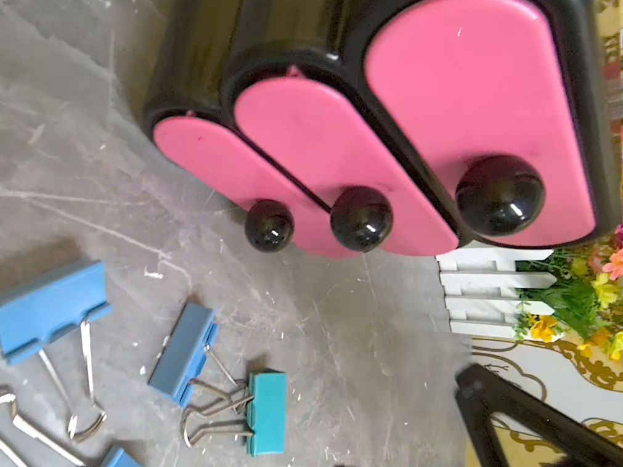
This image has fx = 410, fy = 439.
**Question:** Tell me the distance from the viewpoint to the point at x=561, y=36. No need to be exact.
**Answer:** I'd say 5 inches.

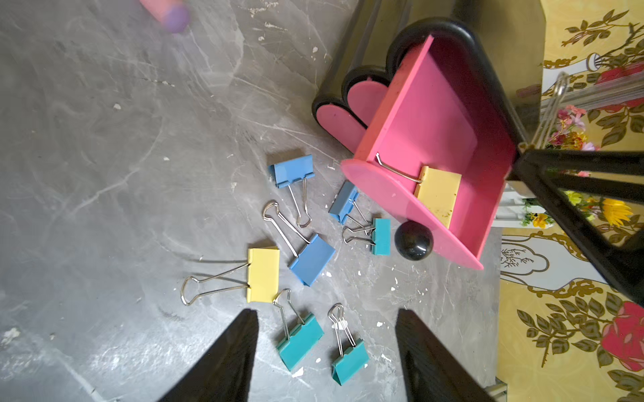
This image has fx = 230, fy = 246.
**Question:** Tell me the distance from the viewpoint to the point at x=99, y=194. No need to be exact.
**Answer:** I'd say 7 inches.

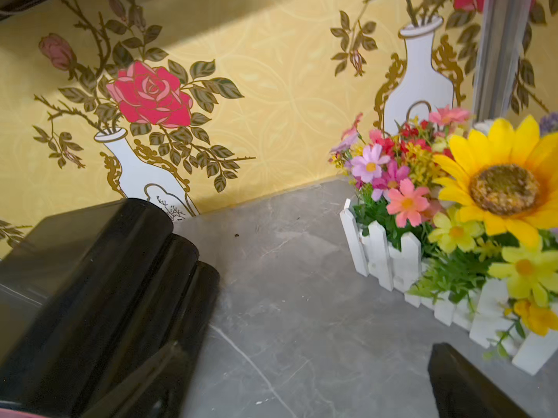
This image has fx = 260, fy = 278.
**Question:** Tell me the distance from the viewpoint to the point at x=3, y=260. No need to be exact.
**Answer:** I'd say 13 inches.

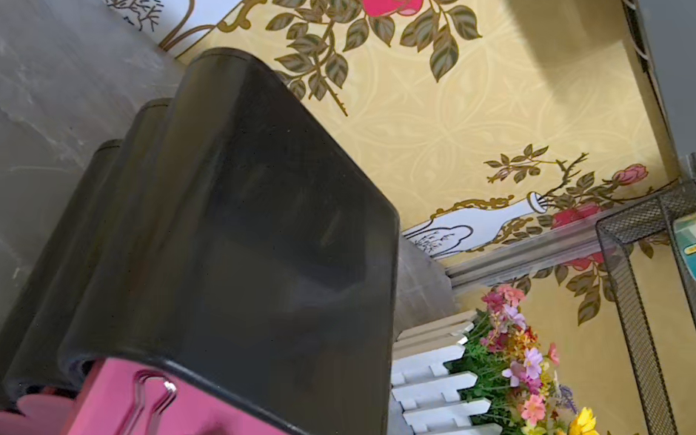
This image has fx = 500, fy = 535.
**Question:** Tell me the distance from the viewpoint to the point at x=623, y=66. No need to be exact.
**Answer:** I'd say 23 inches.

